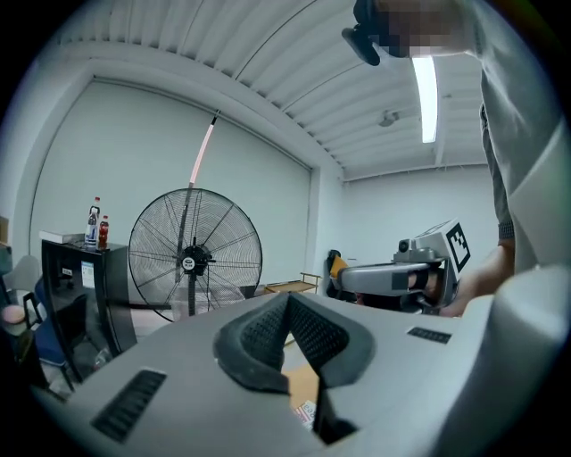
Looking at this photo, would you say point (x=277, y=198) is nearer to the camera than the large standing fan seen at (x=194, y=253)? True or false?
false

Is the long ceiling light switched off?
No, the long ceiling light is on.

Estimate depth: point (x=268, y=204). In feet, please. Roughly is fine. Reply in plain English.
The depth of point (x=268, y=204) is 5 feet.

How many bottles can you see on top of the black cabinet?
There are two bottles on top of the black cabinet.

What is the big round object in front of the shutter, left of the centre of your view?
A large black fan

